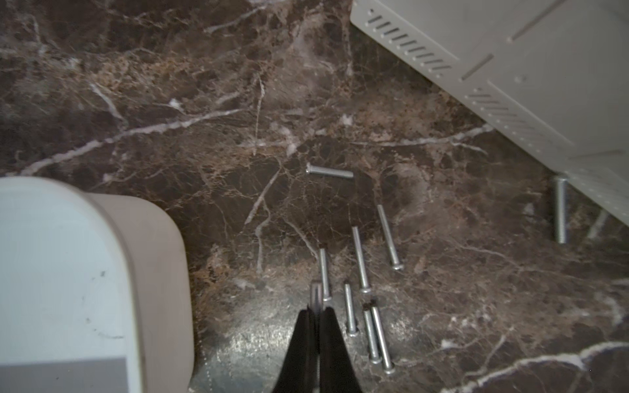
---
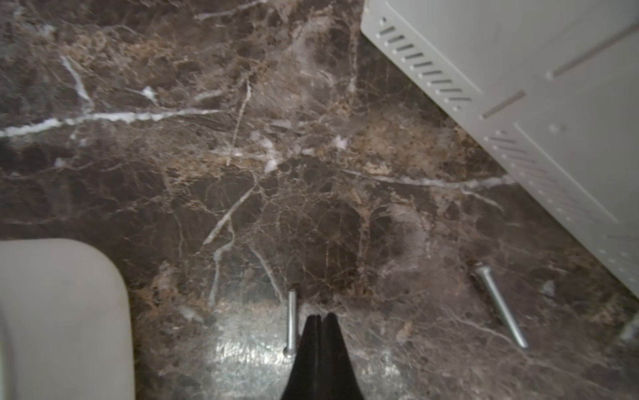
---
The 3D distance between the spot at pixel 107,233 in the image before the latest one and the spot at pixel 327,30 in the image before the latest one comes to 17 cm.
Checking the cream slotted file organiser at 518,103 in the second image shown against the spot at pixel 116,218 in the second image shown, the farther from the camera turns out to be the spot at pixel 116,218 in the second image shown.
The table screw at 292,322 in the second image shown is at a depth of 13 cm.
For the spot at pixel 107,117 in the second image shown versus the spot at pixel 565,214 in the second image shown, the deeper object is the spot at pixel 107,117 in the second image shown.
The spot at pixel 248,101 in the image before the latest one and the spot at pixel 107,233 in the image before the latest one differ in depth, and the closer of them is the spot at pixel 107,233 in the image before the latest one.
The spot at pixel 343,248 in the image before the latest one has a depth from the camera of 16 cm.
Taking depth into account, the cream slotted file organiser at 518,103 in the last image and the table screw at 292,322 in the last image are 15 cm apart.
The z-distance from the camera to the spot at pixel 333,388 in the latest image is 6 cm.
